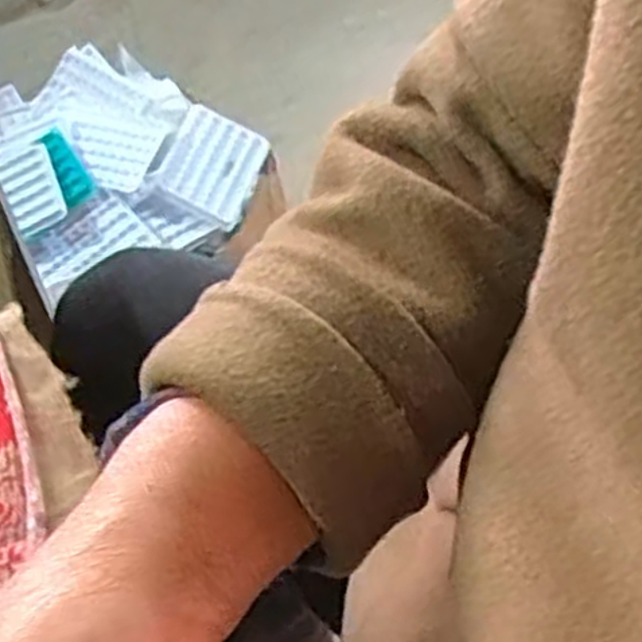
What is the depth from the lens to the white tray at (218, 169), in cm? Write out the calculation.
Opposite edges: (230, 119), (183, 217)
Actual span across the line of sight: about 11.3 cm
Span in the image = sqrt((230 - 183)^2 + (217 - 119)^2) = 109 px
Focal length: about 950 px
Depth = focal length * actual span / span in the image = 950 * 11.3 / 109 = 98.5 cm
